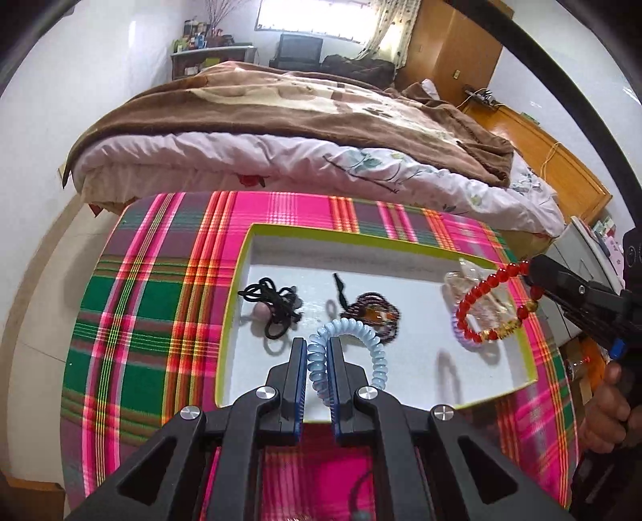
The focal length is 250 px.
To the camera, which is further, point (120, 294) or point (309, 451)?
point (120, 294)

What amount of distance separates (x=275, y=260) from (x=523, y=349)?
27.0 cm

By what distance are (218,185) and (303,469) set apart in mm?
558

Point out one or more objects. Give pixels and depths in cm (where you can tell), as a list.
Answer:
- brown blanket (281, 112): 60.7 cm
- red bead bracelet (476, 295)
- pale blue spiral hair tie (372, 352)
- dark beaded bracelet (372, 314)

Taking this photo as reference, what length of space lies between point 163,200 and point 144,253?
0.084 m

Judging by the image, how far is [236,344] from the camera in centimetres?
16.9

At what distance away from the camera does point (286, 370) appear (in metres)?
0.096

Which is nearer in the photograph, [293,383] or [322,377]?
[293,383]

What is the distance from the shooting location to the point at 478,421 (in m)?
0.161

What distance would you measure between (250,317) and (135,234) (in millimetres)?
167

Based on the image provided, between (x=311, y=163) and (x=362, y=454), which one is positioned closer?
(x=362, y=454)

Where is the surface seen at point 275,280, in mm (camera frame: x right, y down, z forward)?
(-37, 0, 209)

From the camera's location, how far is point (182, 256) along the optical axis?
206 mm

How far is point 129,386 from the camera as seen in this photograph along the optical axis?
0.130 meters

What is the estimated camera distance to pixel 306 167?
1.618ft

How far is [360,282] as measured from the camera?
0.225 metres

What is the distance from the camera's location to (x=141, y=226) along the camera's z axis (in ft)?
0.713

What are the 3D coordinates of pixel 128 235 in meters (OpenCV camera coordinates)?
(-0.206, -0.049, 0.206)
